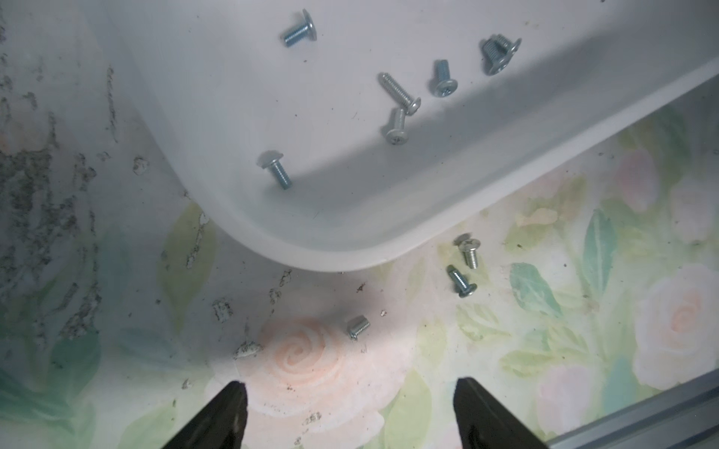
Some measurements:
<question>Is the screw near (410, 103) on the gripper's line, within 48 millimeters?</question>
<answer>no</answer>
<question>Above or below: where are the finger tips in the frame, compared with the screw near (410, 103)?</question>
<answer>below</answer>
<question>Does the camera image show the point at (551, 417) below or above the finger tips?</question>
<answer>below</answer>
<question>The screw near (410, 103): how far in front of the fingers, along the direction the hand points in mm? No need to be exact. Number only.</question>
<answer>88</answer>
